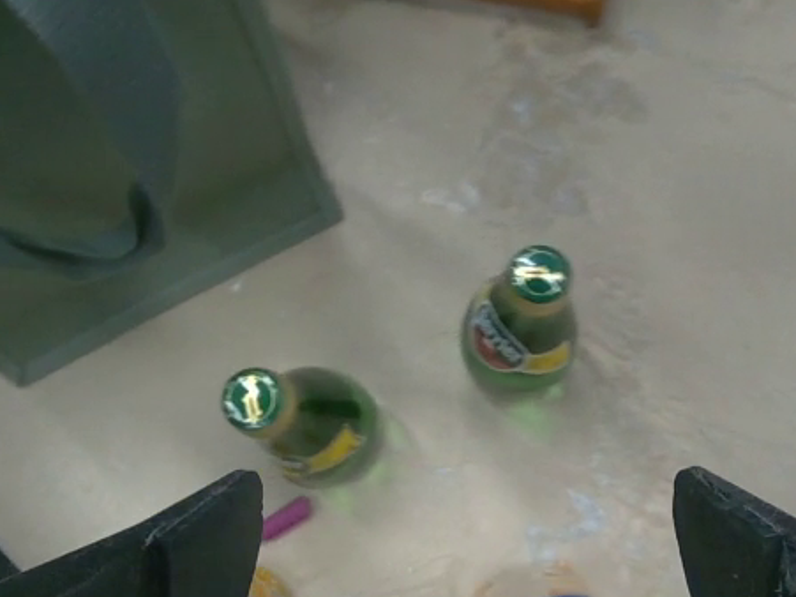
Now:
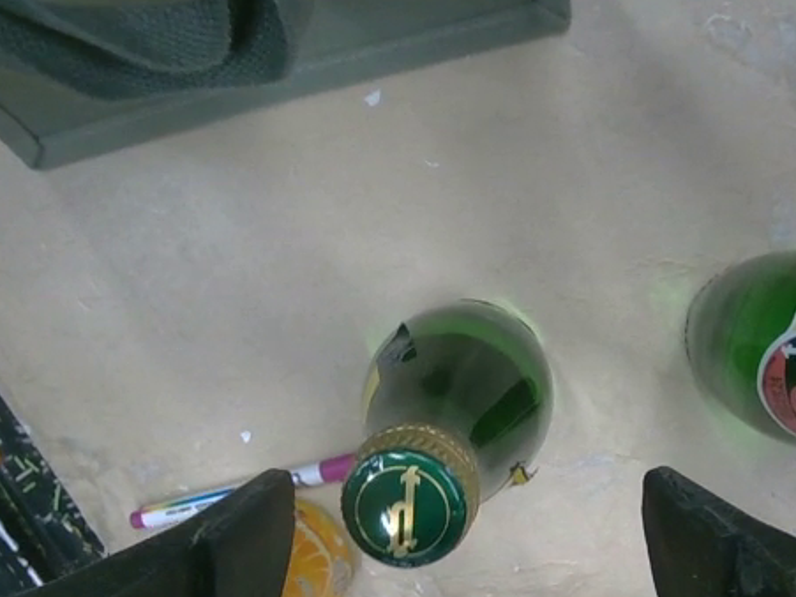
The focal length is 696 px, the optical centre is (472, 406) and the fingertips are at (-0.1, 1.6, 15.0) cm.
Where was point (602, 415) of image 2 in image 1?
[435, 441]
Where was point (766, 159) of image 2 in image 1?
[484, 257]
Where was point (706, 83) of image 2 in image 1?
[434, 226]
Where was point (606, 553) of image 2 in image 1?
[469, 538]
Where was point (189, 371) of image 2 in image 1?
[146, 492]
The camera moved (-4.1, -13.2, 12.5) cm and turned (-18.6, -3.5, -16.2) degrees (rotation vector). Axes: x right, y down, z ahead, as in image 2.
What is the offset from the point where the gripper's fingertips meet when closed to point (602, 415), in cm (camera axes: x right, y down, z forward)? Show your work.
Same point in image 1: (435, 441)
Lens distortion: small
With the camera's turn undone = (435, 441) rotated by (18.6, 3.5, 16.2) degrees = (501, 207)
Shift in y = 207 - 415 = -208 px
Pixels from centre = 207 - 406 = -199 px
Depth = (focal length × move down - pixels from centre × move ahead) / shift = (696 × (-13.2) - (-199) × 12.5) / (-208) = (-9187.2 - (-2487.5)) / (-208) = -6699.7 / (-208) = 32.2 cm
Right of the camera = (x - centre x) × depth / focal length = (602 - 472) × 32.2 / 696 = 6.0 cm
Down from the camera = (y - centre y) × depth / focal length = (415 - 406) × 32.2 / 696 = 0.4 cm
Offset = (right, down, depth) - fingertips = (6.0, 0.4, 32.2) - (-0.1, 1.6, 15.0) = (6.1, -1.2, 17.2) cm
Between the fingers? no
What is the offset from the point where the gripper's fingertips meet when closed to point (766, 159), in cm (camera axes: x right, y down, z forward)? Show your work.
Same point in image 1: (484, 257)
Lens distortion: small
With the camera's turn undone = (484, 257) rotated by (18.6, 3.5, 16.2) degrees = (613, 13)
Shift in x = 613 - 766 = -153 px
Pixels from centre = 613 - 472 = 141 px
Depth = (focal length × move right - pixels from centre × move ahead) / shift = (696 × (-4.1) - 141 × 12.5) / (-153) = (-2853.6 - 1762.5) / (-153) = -4616.1 / (-153) = 30.2 cm
Right of the camera ≈ 12.9 cm
Down from the camera ≈ -10.8 cm
Offset = (right, down, depth) - fingertips = (12.9, -10.8, 30.2) - (-0.1, 1.6, 15.0) = (13.0, -12.4, 15.2) cm
Between the fingers? no
